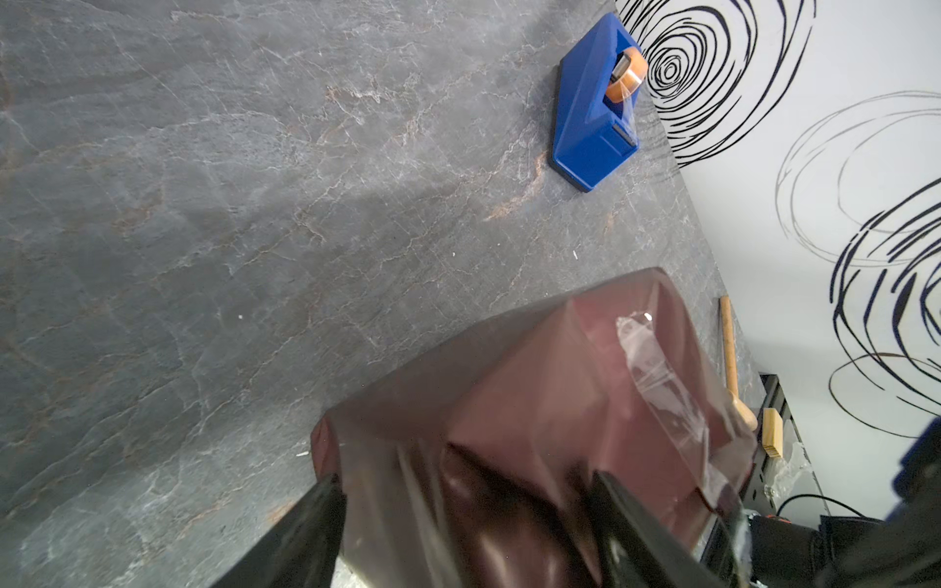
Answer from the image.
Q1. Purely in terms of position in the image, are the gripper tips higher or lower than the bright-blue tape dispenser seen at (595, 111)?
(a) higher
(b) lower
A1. b

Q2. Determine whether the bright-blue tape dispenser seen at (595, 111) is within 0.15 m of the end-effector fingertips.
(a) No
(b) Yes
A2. a

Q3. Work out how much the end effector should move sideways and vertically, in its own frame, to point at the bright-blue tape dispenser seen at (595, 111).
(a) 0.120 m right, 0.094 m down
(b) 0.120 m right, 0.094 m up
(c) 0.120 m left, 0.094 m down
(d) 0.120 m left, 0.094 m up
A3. b

